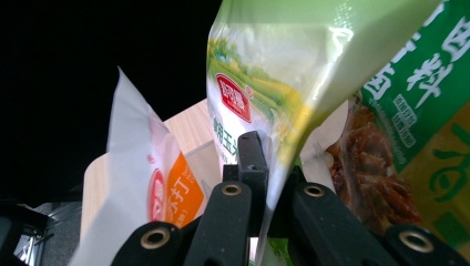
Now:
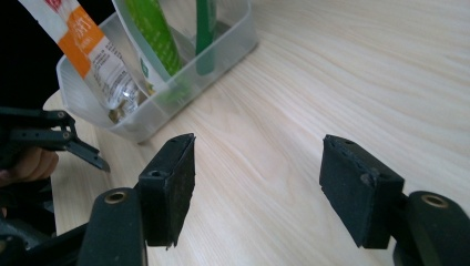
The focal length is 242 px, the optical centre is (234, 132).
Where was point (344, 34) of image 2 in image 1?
out of view
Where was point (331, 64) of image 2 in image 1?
out of view
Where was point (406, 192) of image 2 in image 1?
out of view
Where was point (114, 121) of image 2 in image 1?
out of view
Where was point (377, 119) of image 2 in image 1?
out of view
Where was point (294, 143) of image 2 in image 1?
out of view
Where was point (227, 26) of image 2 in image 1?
hidden
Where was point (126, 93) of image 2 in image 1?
out of view
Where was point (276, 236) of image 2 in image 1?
out of view
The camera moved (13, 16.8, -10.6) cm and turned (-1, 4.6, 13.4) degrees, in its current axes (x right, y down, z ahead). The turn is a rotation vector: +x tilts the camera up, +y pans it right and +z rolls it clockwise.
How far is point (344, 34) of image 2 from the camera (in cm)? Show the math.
Match in image 1: out of view, so can't triangulate
Estimated depth ≈ 27.3 cm
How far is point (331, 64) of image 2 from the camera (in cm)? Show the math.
Match in image 1: out of view, so can't triangulate
Estimated depth ≈ 25.9 cm
